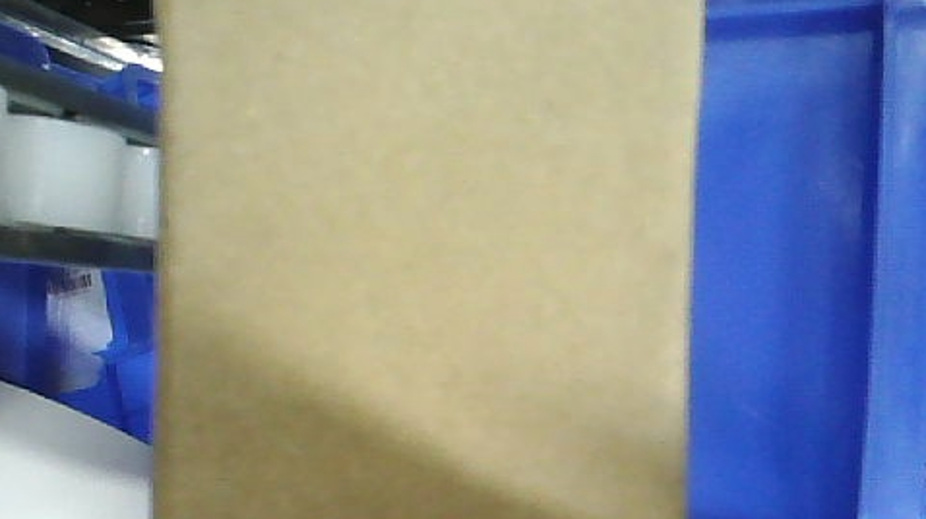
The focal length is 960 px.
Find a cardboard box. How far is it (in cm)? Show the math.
Pixel: (421, 330)
Edge pixels: (162, 363), (689, 368)
Size in the image = √((689 - 162)² + (368 - 363)²) = 527 px
Real size ≈ 4.5 cm
Distance from the camera = focal length × real size / size in the image = 960 × 4.5 / 527 = 8.2 cm
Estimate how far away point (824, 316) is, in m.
0.23
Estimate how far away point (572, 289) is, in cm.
8.1
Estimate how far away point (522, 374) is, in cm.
8.0
